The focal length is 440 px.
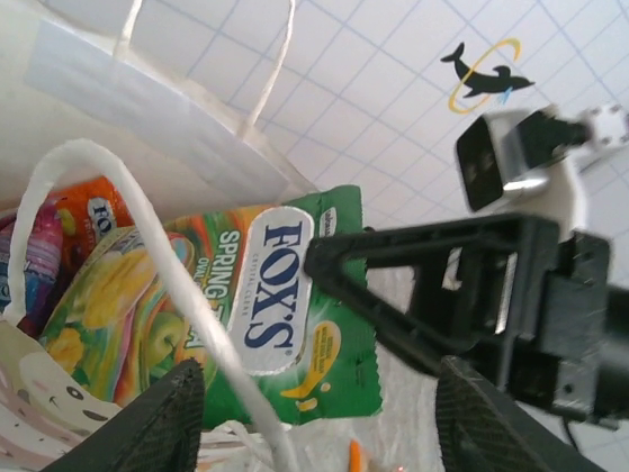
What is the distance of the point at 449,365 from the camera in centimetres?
8.7

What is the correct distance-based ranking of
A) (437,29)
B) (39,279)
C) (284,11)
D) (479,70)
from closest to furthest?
(39,279), (284,11), (437,29), (479,70)

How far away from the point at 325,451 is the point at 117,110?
0.409 meters

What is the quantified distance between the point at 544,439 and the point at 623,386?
5.55 inches

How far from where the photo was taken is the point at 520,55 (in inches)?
24.92

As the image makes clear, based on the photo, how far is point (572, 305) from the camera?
0.147 metres

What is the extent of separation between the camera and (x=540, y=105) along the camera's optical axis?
72.6 centimetres

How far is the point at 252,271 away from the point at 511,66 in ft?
1.993

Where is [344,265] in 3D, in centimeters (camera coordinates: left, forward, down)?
(-1.1, 16.4, 1.1)

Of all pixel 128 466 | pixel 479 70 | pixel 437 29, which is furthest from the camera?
pixel 479 70

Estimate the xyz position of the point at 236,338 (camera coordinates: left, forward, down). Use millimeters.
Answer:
(32, 180, 42)

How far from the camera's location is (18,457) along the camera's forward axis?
0.582 ft

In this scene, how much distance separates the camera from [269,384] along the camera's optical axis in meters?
0.164

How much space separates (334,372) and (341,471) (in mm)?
384

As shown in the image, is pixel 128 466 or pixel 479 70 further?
pixel 479 70

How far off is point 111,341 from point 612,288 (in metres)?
0.212

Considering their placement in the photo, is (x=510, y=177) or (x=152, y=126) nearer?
(x=510, y=177)

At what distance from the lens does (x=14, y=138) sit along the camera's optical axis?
0.254 metres

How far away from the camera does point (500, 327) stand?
146 millimetres

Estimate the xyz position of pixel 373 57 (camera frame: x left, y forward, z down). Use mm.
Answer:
(-77, 578, -236)

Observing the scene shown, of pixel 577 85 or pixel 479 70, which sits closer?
pixel 479 70

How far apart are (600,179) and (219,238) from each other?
2.830 feet

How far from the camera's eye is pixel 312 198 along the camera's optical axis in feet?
0.763
